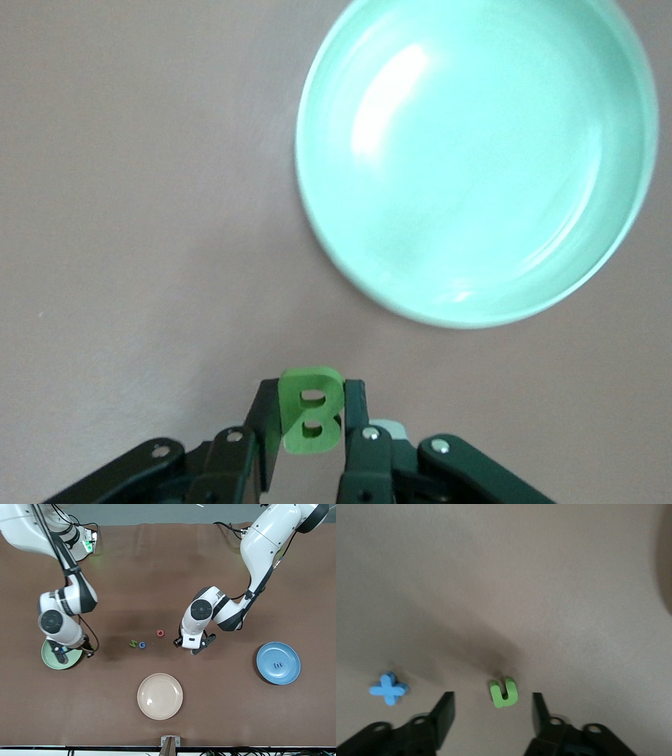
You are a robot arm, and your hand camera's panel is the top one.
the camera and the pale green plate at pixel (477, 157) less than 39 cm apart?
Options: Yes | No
Yes

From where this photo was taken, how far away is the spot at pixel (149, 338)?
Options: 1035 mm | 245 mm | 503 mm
245 mm

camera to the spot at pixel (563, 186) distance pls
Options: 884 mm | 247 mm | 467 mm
247 mm

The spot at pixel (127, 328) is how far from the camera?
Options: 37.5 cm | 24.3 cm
24.3 cm

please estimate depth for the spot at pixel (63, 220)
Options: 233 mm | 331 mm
233 mm

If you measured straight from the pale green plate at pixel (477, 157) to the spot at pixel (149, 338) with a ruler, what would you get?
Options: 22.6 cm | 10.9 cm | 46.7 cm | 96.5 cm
22.6 cm

